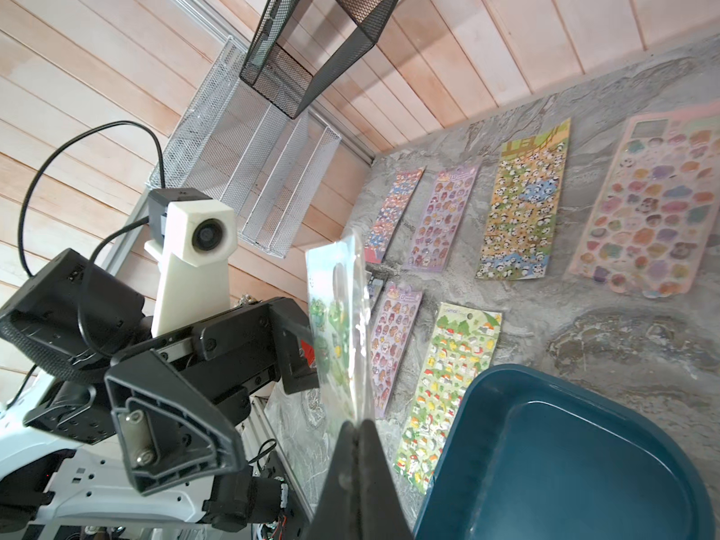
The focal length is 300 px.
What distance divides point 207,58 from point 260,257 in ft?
1.466

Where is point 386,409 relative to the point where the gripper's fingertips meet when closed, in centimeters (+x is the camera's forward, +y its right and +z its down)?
(37.4, 4.0, 15.2)

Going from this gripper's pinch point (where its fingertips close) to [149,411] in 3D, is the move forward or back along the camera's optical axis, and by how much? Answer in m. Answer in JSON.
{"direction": "forward", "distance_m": 0.047}

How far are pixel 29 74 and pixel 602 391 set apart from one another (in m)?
1.003

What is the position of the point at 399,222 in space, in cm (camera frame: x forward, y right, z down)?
(65.5, 8.5, -9.8)

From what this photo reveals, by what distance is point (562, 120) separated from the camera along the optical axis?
424 mm

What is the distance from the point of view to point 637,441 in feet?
0.798

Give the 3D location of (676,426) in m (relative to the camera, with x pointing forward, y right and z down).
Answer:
(0.234, 0.245, 0.113)

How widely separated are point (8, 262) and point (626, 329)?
0.984 metres

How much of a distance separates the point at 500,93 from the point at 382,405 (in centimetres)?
55.7

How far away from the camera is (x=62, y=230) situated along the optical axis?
2.048ft

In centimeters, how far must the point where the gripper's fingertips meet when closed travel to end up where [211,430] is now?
8.1

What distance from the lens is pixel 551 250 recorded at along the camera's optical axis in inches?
14.34

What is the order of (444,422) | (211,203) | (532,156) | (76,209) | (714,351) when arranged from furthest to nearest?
(76,209), (532,156), (444,422), (714,351), (211,203)

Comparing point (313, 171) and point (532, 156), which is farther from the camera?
point (313, 171)

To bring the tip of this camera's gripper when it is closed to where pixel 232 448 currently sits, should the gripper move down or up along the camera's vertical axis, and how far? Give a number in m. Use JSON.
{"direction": "down", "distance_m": 0.025}

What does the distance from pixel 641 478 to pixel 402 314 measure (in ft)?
1.101

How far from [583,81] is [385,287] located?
1.393 ft

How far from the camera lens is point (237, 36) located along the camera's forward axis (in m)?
0.694

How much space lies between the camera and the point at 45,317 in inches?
7.24

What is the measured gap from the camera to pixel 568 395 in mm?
261

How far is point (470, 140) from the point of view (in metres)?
0.572

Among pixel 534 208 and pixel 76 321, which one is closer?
pixel 76 321

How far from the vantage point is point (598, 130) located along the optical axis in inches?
14.92

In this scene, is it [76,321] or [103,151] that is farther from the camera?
[103,151]

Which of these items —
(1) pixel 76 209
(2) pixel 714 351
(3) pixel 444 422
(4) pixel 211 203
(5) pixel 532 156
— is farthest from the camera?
(1) pixel 76 209

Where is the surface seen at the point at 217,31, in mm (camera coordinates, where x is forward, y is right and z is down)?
(682, -326, -508)
